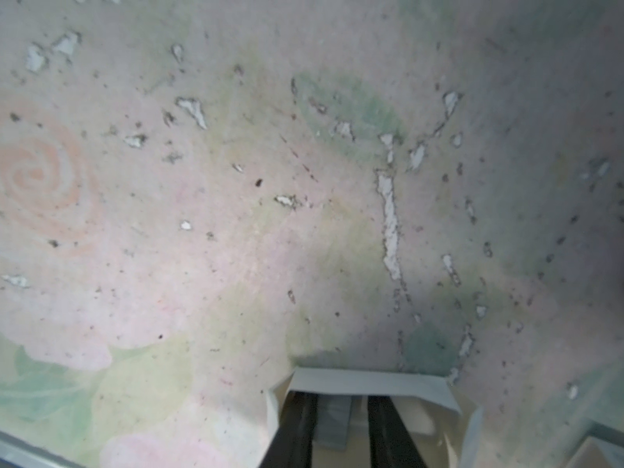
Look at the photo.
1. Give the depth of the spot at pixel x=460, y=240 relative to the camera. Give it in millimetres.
About 79 mm
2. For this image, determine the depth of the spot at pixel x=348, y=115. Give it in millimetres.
About 78 mm
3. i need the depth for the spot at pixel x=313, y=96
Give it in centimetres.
About 8 cm
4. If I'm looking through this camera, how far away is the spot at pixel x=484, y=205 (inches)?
About 3 in
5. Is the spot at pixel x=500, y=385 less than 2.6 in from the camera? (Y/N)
N
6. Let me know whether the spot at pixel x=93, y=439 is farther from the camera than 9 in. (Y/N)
N
